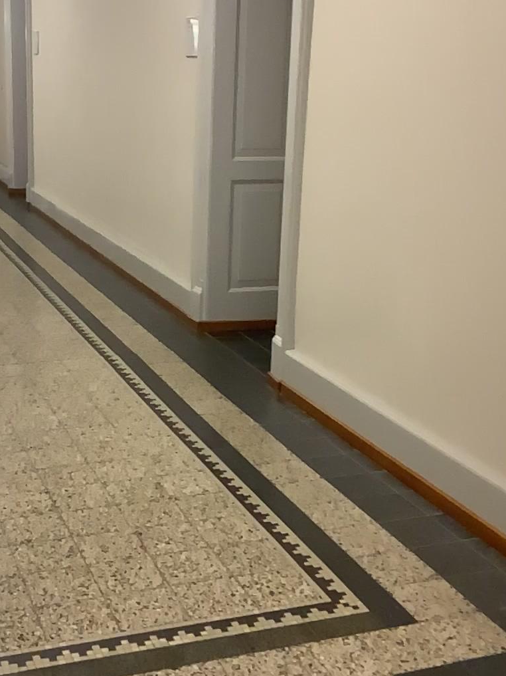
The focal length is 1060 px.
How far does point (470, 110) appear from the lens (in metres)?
3.52

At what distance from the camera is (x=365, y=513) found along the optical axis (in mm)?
3658

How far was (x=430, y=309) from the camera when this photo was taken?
3835mm

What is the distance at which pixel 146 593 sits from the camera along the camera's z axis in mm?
3061

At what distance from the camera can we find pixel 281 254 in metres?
4.95

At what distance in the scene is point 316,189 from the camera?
15.1 feet

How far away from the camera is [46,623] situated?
2870 mm

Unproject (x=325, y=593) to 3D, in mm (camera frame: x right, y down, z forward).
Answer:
(210, 738, 3098)

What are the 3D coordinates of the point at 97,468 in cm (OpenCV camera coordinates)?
(-58, 49, 393)

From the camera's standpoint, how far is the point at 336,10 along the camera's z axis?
4.31 metres

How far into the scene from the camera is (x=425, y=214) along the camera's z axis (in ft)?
12.5

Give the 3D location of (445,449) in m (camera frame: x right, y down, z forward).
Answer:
(0.68, 0.39, 3.81)
